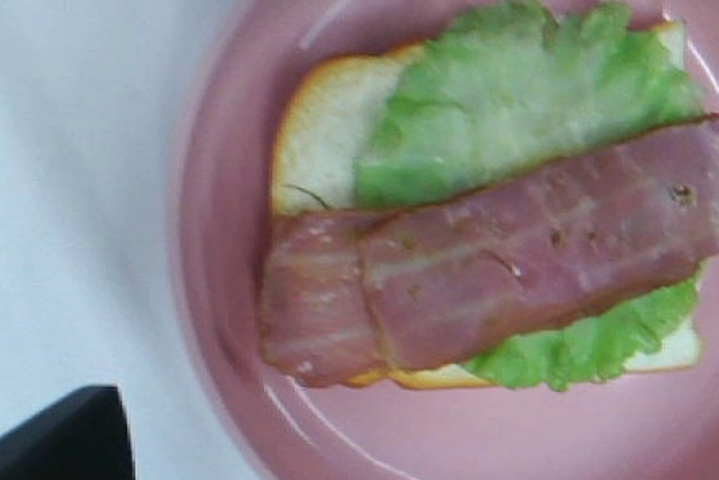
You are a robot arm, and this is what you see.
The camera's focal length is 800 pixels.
Determine the axial distance between the fingertips and the brown bacon strip seen at (548, 253). Give it in inches. Answer in a sentence.
Answer:
The remaining forward travel before the fingers are even with the brown bacon strip seen at (548, 253) is 4.6 in.
In which direction and by how much should the end effector translate sideways to align with the brown bacon strip seen at (548, 253)? Give it in inches. Answer in a sentence.
Answer:
Laterally, the brown bacon strip seen at (548, 253) lies away from the gripper tips by 1.3 in to the right.
